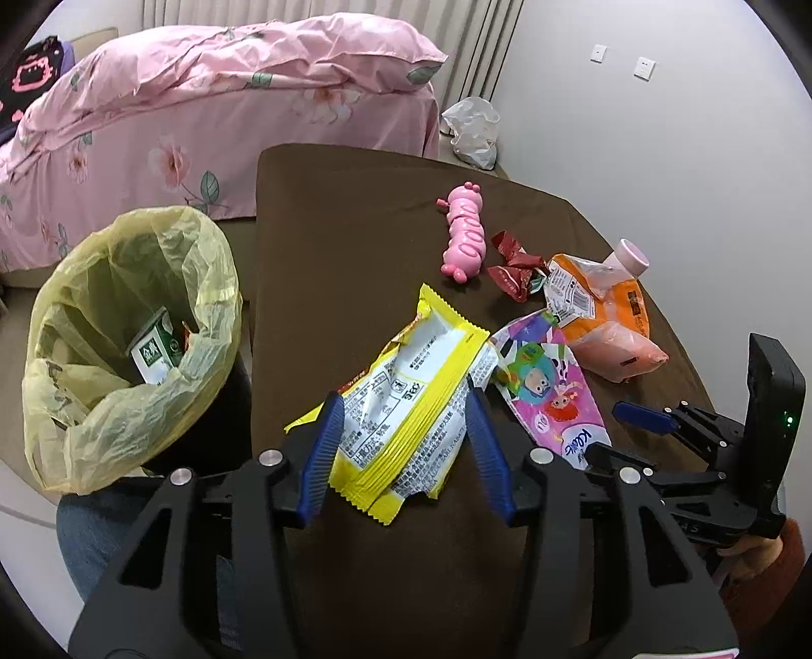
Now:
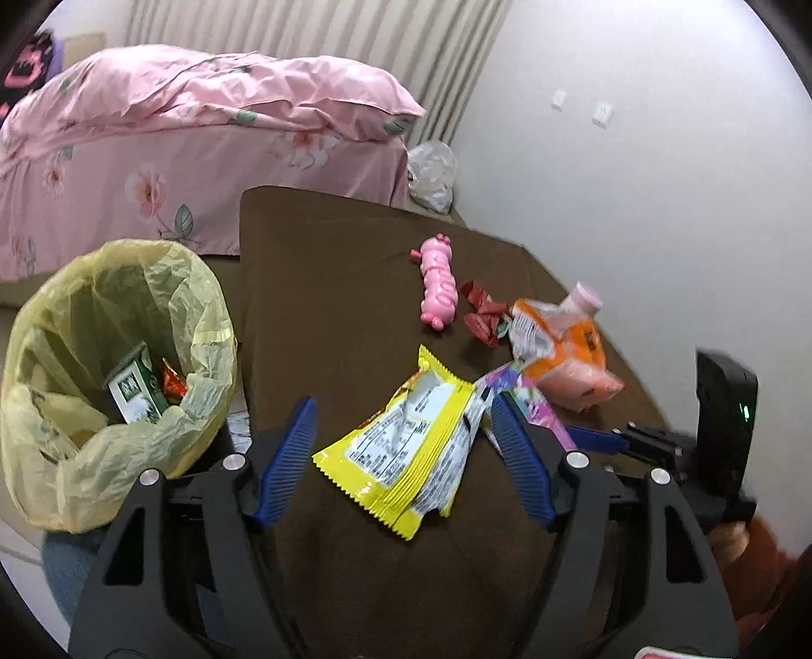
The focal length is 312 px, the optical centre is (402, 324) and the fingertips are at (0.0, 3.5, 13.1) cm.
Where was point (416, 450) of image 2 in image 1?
[400, 423]
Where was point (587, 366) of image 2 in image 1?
[629, 332]
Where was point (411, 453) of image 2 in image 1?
[393, 428]
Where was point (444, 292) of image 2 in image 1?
[469, 242]
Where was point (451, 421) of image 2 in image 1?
[451, 383]
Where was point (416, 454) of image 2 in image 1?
[400, 428]
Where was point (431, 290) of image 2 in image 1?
[456, 239]
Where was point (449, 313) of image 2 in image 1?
[474, 263]
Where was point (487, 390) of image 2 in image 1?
[509, 343]
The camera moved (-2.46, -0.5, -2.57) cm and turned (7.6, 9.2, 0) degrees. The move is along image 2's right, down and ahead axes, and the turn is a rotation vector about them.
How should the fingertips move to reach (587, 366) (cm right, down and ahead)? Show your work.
Same point in image 1: (629, 332)
Lens distortion: too large to triangulate
Depth ≈ 25.6 cm
Right of the camera ≈ 17.5 cm
Down from the camera ≈ 4.0 cm
Offset = (right, down, depth) − fingertips = (17.5, 4.0, 25.6) − (0.0, 3.5, 13.1) = (17.5, 0.5, 12.5) cm
Would the fingertips close on that exact spot? no
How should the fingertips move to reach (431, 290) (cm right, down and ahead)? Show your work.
Same point in image 1: (456, 239)
Lens distortion: small
Without the rotation = (456, 239) rotated by (-7.6, -9.2, 0) degrees = (405, 283)
Parallax in x = 405 − 431 = -26 px
Pixels from centre = 405 − 402 = 3 px
Depth = (focal length × move right − pixels from centre × move ahead) ÷ parallax = (312 × (-2.46) − 3 × (-2.57)) ÷ (-26) = (-767.52 − (-7.71)) ÷ (-26) = -759.81 ÷ (-26) = 29.2 cm
Right of the camera = (x − centre x) × depth ÷ focal length = (431 − 402) × 29.2 ÷ 312 = 2.7 cm
Down from the camera = (y − centre y) × depth ÷ focal length = (290 − 324) × 29.2 ÷ 312 = -3.2 cm
Offset = (right, down, depth) − fingertips = (2.7, -3.2, 29.2) − (0.0, 3.5, 13.1) = (2.7, -6.7, 16.1) cm
Would the fingertips close on that exact spot? no
